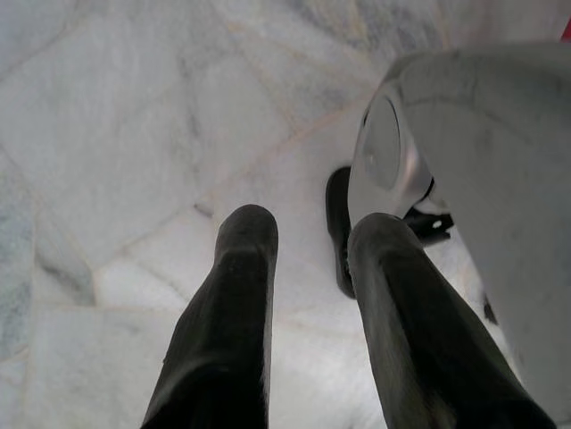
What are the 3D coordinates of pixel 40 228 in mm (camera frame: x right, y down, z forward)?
(-400, 19, 574)

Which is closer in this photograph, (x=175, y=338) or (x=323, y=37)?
(x=175, y=338)

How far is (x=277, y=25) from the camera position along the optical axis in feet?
1.781

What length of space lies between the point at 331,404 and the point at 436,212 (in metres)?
0.448

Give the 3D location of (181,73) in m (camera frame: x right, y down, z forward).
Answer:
(-0.168, -0.219, 0.553)

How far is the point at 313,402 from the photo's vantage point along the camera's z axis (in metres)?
0.596

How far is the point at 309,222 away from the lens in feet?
1.872

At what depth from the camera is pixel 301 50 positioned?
54.6cm

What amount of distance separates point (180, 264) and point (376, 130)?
0.412 meters

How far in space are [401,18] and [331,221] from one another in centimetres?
32.1

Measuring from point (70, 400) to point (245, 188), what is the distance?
0.458m

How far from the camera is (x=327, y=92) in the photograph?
55.1 centimetres

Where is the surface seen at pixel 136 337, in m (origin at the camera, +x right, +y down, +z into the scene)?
(-0.251, 0.196, 0.588)

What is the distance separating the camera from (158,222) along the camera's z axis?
574mm

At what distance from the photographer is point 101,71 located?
55.3 centimetres

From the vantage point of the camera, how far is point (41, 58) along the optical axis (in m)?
0.551

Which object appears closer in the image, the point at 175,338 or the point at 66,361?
the point at 175,338

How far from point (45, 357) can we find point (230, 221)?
2.184ft

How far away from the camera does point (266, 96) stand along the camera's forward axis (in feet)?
1.817

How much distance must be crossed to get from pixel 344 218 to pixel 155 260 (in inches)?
12.06

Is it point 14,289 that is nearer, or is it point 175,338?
point 175,338
